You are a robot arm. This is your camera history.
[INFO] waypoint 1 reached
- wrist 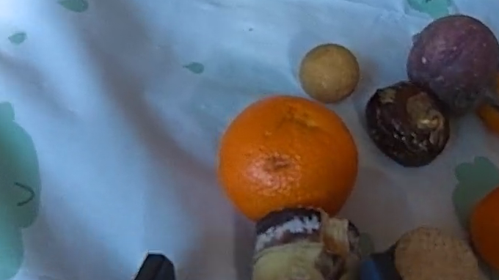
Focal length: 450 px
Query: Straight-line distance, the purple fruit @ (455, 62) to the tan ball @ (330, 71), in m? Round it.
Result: approximately 0.06 m
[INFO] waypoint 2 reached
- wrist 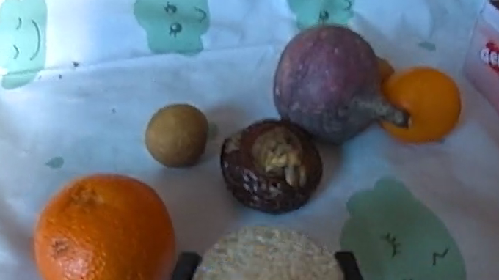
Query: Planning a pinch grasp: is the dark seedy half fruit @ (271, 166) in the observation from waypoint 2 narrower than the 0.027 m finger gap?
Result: no
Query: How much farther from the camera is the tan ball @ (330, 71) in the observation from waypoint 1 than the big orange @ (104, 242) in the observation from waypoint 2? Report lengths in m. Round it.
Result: 0.06 m
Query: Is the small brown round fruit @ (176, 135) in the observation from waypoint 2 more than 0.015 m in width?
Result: yes
